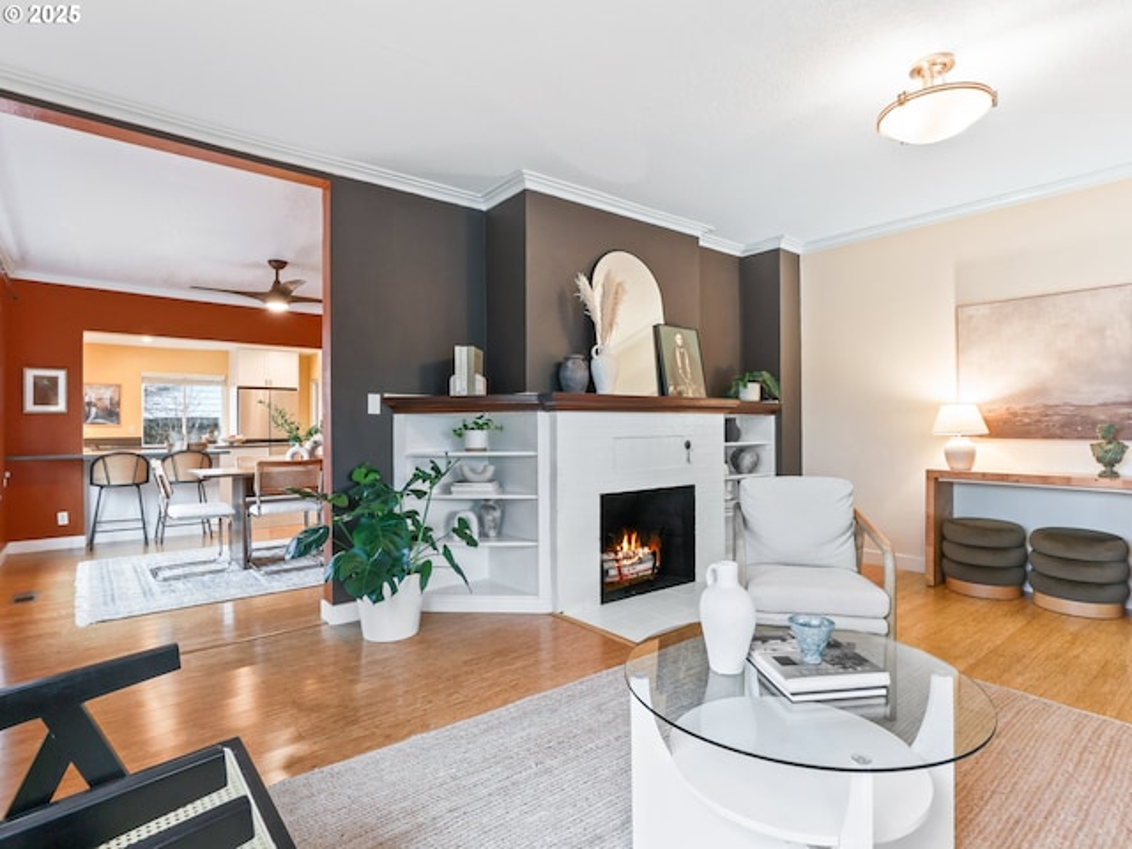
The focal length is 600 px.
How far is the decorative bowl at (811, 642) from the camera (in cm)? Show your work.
Edges: (811, 614), (811, 664)
Actual span ≈ 14.0 cm
Apparent span = 664 − 614 = 50 px
Distance = focal length × actual span / apparent span = 600 × 14.0 / 50 = 168.0 cm
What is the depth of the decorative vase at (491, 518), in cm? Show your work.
Edges: (490, 500), (490, 540)
Actual span ≈ 26.2 cm
Apparent span = 540 − 500 = 40 px
Distance = focal length × actual span / apparent span = 600 × 26.2 / 40 = 393.0 cm
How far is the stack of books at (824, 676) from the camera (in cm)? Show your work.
Edges: (754, 667), (885, 667)
Actual span ≈ 35.4 cm
Apparent span = 885 − 754 = 131 px
Distance = focal length × actual span / apparent span = 600 × 35.4 / 131 = 162.1 cm
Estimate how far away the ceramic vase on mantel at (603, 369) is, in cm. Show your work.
Edges: (602, 345), (602, 394)
Actual span ≈ 31.9 cm
Apparent span = 394 − 345 = 49 px
Distance = focal length × actual span / apparent span = 600 × 31.9 / 49 = 390.6 cm
